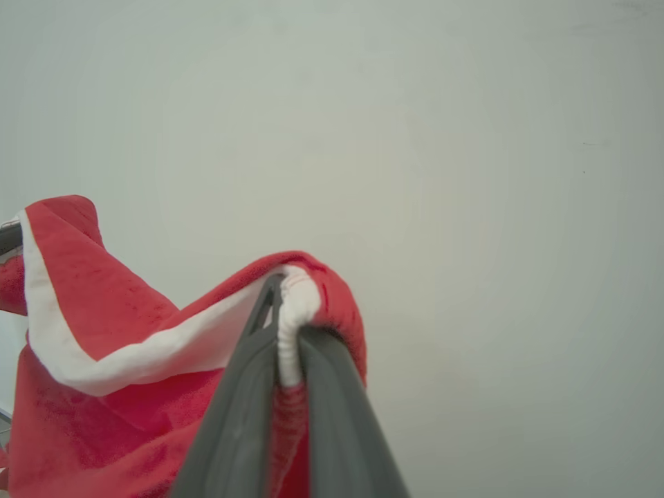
1. Estimate the camera's range to the surface at 61,122. In cm, please.
The distance between the lens and the surface at 61,122 is 73.2 centimetres.
2. Need to know the nearer one: the surface at 205,182 or the surface at 389,281.
For the surface at 205,182 versus the surface at 389,281, closer to the camera is the surface at 389,281.
3. is the surface at 192,109 more distant from the lens than the surface at 539,356
Yep
4. Please give distance of the surface at 61,122 from the surface at 466,350. In cm, please.
The direct distance between the surface at 61,122 and the surface at 466,350 works out to 93.5 centimetres.
5. Tell me the distance from the camera to the surface at 466,350. In cm, please.
From the viewpoint of this photo, the surface at 466,350 is 40.9 centimetres away.
6. please estimate depth for the surface at 630,24
In cm, please.
The depth of the surface at 630,24 is 32.4 centimetres.
